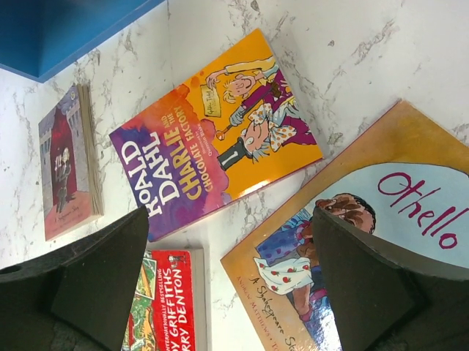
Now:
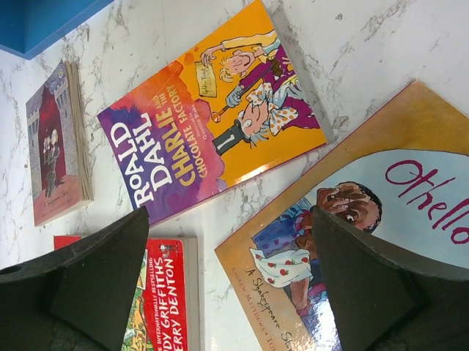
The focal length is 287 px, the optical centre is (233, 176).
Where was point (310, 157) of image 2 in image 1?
[308, 171]
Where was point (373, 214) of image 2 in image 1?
[368, 223]
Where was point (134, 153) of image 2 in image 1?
[143, 169]
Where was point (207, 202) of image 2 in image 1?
[212, 215]
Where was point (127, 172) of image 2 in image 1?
[136, 188]
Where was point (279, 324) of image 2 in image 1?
[283, 329]
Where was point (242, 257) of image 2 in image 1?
[247, 266]
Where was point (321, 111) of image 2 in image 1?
[317, 128]
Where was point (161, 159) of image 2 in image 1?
[169, 174]
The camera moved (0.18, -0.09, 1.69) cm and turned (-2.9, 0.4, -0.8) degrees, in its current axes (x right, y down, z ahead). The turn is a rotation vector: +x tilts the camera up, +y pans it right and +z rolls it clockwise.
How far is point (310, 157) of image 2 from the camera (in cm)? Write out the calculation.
In image 1: (308, 171)
Lens distortion: small
With the camera's turn undone = (308, 171) rotated by (2.9, -0.4, 0.8) degrees = (306, 158)
Parallax in x = 306 - 310 = -4 px, too small to triangulate
Depth: about 21.7 cm
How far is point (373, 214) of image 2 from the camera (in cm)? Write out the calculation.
In image 1: (368, 223)
Lens distortion: small
With the camera's turn undone = (368, 223) rotated by (2.9, -0.4, 0.8) degrees = (364, 210)
Parallax in x = 364 - 373 = -9 px, too small to triangulate
Depth: about 18.6 cm
